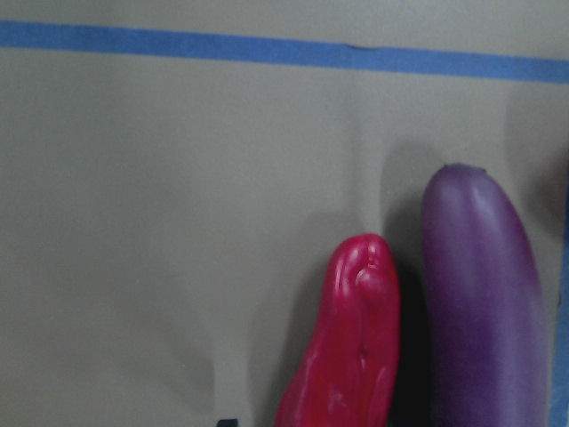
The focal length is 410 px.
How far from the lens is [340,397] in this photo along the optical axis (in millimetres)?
146

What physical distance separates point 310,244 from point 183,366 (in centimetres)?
7.1

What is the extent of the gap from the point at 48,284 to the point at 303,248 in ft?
0.332

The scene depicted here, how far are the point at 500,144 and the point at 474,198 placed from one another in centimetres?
4.5

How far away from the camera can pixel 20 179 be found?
158mm

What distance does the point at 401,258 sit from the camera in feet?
0.563

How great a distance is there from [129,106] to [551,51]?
17.4 centimetres

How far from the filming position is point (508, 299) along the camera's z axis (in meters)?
0.139

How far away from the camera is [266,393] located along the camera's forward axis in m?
0.170

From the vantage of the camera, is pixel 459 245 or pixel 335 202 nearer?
pixel 459 245

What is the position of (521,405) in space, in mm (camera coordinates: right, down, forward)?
(81, 65, 140)

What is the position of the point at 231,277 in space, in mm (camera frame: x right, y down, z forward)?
(-21, 25, 166)

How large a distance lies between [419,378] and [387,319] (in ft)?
0.143

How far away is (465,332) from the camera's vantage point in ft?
0.468

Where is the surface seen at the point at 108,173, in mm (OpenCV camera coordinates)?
(-69, -16, 160)

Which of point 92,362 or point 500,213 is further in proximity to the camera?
point 92,362

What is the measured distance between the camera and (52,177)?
0.159m

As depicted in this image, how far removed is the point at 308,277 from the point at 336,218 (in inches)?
1.04

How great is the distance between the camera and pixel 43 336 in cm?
16.2

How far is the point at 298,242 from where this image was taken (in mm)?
168

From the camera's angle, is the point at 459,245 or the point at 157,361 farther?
the point at 157,361
